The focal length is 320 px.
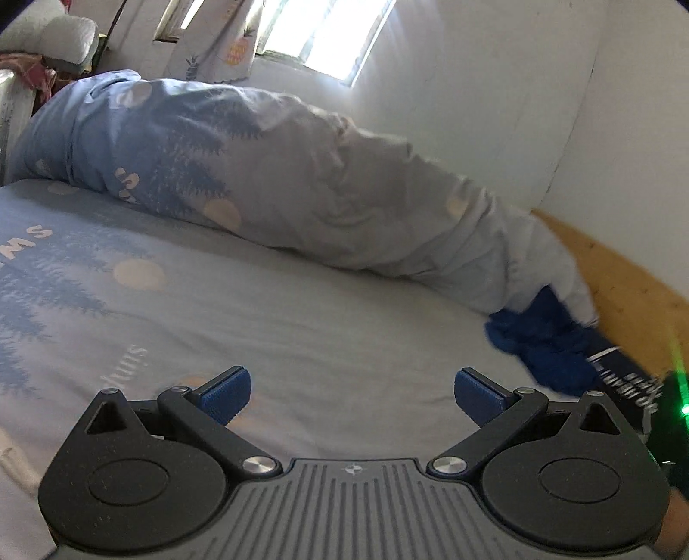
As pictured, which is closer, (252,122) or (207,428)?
(207,428)

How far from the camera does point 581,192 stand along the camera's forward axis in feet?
3.67

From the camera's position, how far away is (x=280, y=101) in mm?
575

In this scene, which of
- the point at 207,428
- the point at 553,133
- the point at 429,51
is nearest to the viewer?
the point at 207,428

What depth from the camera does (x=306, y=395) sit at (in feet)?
1.05

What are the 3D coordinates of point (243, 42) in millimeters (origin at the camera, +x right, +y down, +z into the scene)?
(-424, -916, 841)

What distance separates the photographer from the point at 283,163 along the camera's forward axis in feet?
1.80

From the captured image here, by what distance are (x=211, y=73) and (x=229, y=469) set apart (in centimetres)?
126.3

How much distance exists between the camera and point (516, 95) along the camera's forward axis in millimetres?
1091

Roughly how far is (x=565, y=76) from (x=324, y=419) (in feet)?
5.70

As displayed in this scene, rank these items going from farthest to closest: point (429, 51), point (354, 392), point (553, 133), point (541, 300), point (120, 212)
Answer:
point (553, 133)
point (429, 51)
point (541, 300)
point (120, 212)
point (354, 392)

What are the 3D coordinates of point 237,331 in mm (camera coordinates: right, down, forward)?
(-145, 47, 360)

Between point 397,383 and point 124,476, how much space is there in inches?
14.94

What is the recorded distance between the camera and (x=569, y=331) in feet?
2.49

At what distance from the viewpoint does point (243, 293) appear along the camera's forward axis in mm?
434

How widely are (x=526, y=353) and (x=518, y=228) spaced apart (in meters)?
0.38

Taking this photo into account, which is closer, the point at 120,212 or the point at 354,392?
the point at 354,392

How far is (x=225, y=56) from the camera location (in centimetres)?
83.7

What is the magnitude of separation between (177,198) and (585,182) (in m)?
1.51

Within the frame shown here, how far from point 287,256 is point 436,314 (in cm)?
32.6

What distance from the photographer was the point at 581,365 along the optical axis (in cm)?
63.5

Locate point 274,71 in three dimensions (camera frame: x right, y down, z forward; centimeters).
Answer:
(-32.5, -85.4, 98.4)

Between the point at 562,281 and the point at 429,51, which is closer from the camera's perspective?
the point at 562,281
